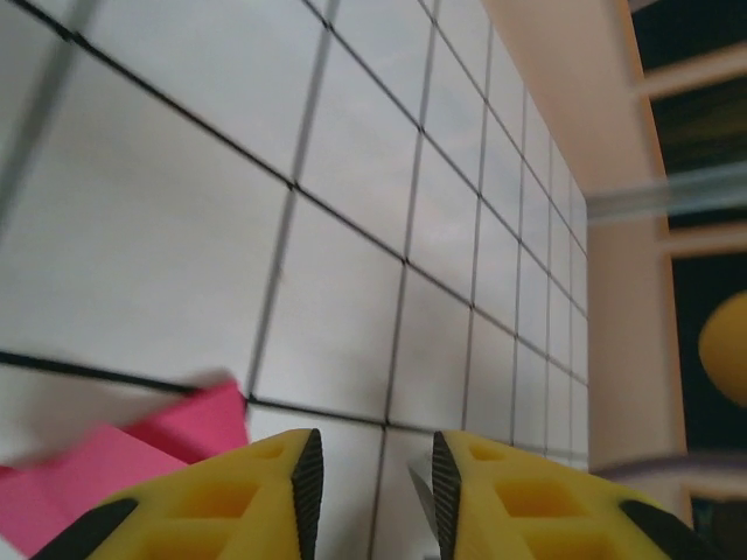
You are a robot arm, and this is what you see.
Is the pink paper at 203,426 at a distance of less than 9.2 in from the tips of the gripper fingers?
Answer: yes
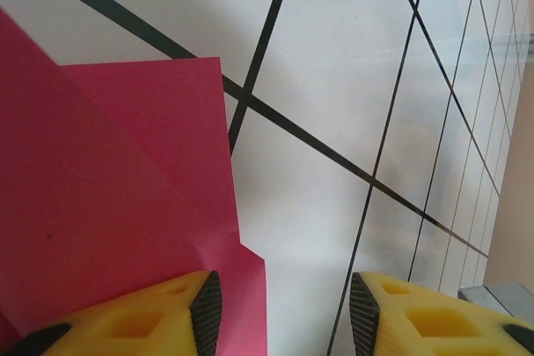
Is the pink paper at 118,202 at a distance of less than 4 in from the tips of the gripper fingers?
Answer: yes
